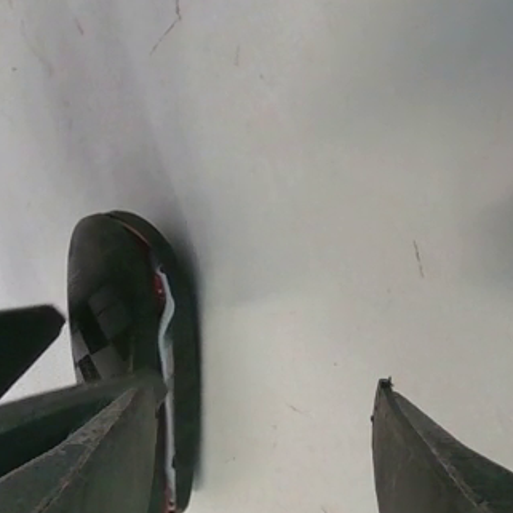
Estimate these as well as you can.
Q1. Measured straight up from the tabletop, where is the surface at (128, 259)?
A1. Approx. 2.6 centimeters

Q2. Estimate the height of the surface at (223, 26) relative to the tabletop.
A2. Approx. 0.0 centimeters

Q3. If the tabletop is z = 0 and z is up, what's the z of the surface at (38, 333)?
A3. Approx. 4.9 centimeters

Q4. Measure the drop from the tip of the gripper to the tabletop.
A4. Approx. 5.5 centimeters

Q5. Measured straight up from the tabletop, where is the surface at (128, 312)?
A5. Approx. 2.8 centimeters

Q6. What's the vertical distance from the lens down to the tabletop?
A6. Approx. 12.7 centimeters

